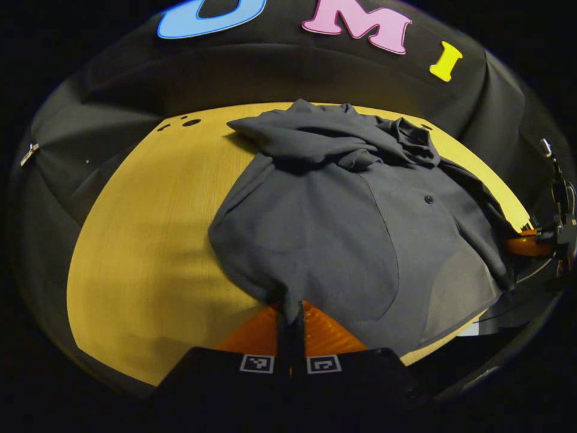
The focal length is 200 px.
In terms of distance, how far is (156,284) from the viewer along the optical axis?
151mm

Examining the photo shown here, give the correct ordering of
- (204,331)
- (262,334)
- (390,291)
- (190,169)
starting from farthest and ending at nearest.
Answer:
(190,169), (390,291), (204,331), (262,334)

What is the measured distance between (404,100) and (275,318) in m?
0.893

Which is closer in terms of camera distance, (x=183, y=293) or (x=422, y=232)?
(x=183, y=293)

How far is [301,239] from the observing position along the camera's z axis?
0.188 meters

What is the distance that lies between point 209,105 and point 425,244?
0.684m

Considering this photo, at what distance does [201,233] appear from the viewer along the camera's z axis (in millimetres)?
196

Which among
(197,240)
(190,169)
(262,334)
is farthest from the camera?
(190,169)

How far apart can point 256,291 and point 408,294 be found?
144 mm

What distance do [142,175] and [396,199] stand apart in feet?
1.387

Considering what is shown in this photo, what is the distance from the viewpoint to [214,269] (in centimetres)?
16.8

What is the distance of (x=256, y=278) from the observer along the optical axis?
0.524 feet

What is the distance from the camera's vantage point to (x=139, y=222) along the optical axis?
7.97 inches

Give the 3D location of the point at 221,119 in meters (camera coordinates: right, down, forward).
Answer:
(-0.184, -0.303, 0.444)

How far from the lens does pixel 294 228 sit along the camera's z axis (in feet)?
0.642

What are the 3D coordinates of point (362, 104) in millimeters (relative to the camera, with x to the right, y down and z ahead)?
(275, -484, 574)

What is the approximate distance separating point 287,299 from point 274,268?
34 mm

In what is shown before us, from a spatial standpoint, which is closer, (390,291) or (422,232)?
(390,291)

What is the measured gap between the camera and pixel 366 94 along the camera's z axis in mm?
521

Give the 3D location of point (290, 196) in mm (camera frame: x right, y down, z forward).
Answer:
(2, -26, 225)

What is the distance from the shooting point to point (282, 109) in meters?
0.495

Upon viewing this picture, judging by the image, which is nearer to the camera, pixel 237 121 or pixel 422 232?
pixel 422 232

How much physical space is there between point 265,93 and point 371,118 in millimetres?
339
